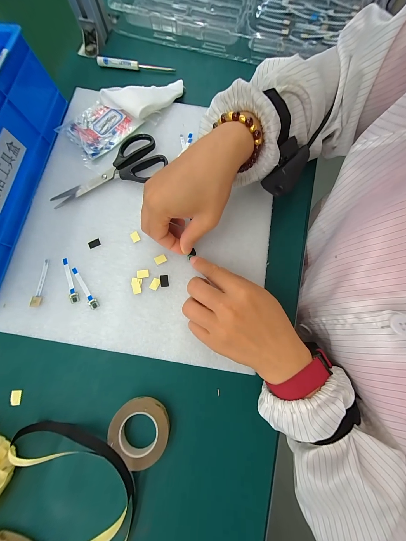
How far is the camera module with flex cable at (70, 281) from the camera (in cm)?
24.8
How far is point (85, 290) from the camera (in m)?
0.244
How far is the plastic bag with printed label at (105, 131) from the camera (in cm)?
29.5
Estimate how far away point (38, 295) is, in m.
0.244
